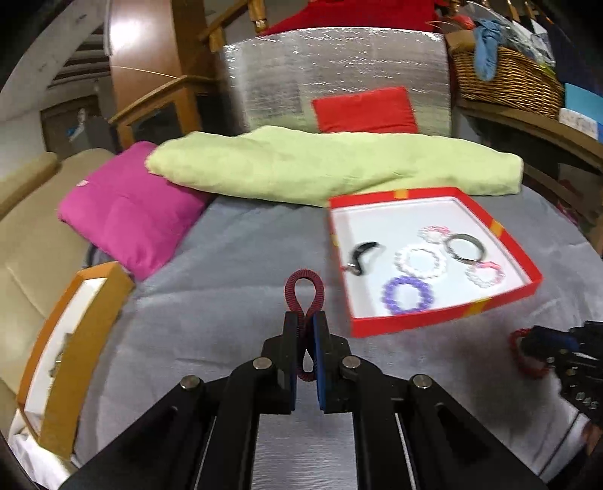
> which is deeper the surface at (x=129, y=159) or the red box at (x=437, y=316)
surface at (x=129, y=159)
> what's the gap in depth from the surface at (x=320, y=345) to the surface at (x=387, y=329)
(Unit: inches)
4.5
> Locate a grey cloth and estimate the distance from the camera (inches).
(x=227, y=302), 11.1 inches
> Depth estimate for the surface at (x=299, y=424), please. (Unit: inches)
6.1
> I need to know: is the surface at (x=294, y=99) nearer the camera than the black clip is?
no
